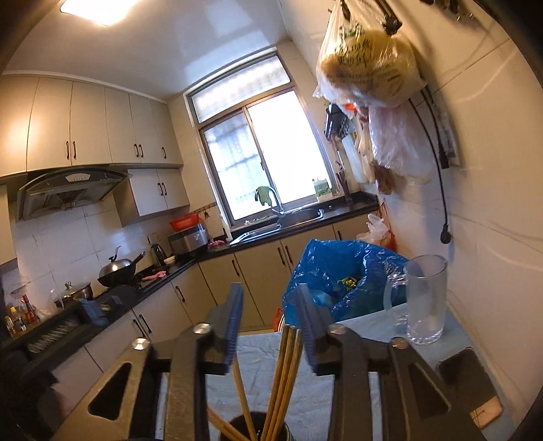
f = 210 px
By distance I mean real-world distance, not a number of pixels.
What is the distance between the spot at pixel <256, 173> and the spot at pixel <224, 292>, measured point to point?
=> Around 3.8 ft.
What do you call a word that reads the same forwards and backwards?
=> A palindrome
What's the camera's distance to the spot at pixel <439, 174>?
=> Around 1.2 ft.
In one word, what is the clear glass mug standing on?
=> Table
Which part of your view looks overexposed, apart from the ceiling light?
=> The window
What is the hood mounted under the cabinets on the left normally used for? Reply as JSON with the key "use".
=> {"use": "extracting smoke and cooking fumes"}
